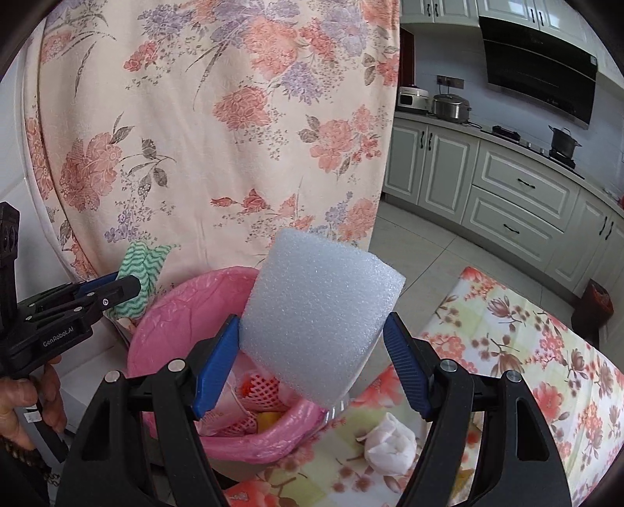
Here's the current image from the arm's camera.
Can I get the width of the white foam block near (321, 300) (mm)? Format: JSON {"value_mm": 62}
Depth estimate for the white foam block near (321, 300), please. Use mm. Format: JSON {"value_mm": 104}
